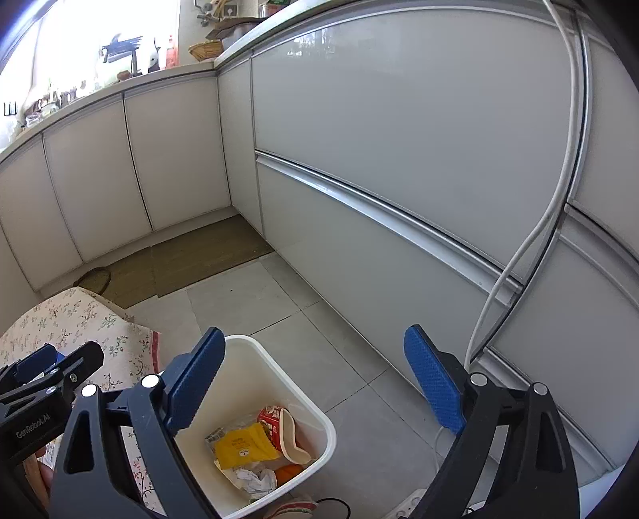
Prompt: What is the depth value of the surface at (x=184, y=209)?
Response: 985mm or so.

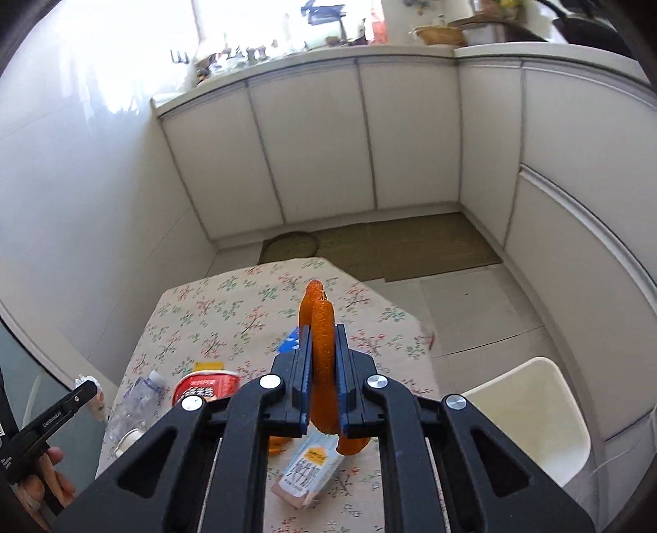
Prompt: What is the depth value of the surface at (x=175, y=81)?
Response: 797mm or so.

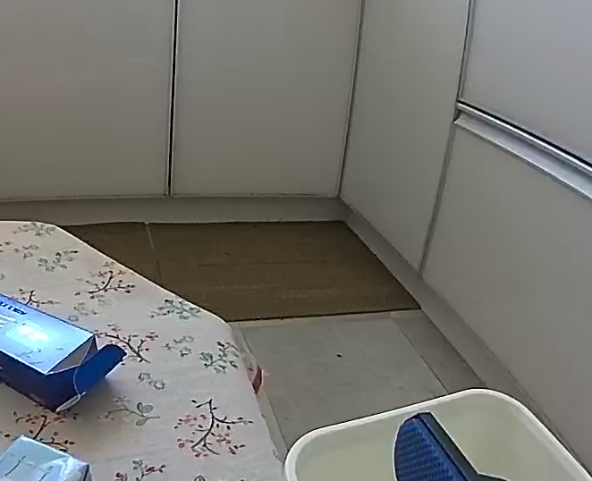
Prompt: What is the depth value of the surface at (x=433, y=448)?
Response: 100mm or so.

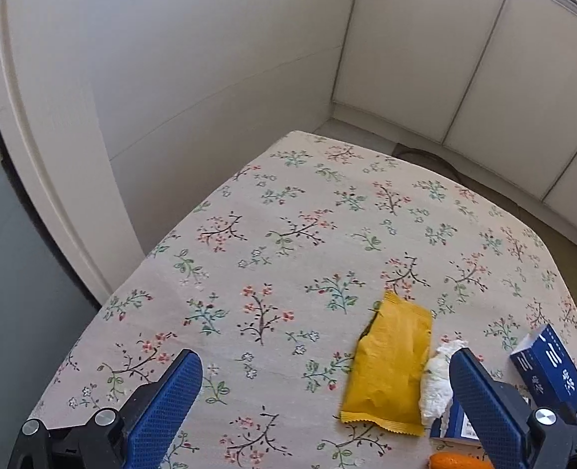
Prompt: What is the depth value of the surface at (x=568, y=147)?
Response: 614mm or so.

